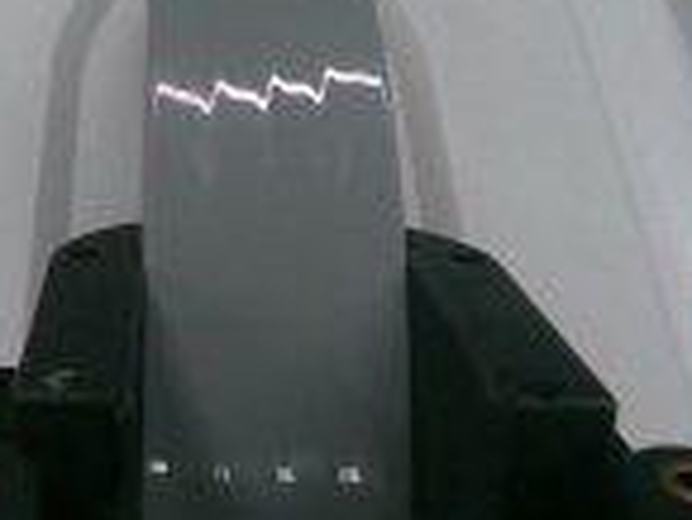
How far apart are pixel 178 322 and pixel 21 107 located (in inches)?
2.33

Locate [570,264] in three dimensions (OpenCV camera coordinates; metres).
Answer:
(0.026, 0.000, 0.131)

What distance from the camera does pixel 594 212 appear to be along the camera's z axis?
0.138 m

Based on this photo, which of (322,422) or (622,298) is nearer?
(322,422)

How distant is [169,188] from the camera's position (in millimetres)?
84

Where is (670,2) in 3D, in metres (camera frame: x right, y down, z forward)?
(0.049, -0.040, 0.172)

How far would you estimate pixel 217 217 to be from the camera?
0.084 m

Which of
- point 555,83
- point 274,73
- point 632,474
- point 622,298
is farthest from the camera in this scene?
point 555,83

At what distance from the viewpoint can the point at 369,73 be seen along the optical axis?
0.093m

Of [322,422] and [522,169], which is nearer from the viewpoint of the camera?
[322,422]

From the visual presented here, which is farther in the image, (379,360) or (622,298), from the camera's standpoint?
(622,298)

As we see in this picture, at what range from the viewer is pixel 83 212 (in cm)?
11.6

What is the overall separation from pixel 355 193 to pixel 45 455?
0.114ft

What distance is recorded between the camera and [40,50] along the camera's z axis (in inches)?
5.37

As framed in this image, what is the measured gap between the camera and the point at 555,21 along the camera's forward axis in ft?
0.550

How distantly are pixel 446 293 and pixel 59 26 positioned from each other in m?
0.083

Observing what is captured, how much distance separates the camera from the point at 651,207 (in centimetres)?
13.9

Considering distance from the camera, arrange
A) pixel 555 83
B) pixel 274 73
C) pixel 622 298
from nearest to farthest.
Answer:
1. pixel 274 73
2. pixel 622 298
3. pixel 555 83

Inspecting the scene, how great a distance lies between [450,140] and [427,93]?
0.033 feet

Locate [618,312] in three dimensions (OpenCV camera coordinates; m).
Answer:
(0.030, 0.006, 0.126)

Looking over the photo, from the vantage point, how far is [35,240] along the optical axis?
11.1 cm

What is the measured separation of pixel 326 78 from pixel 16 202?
4.4 centimetres
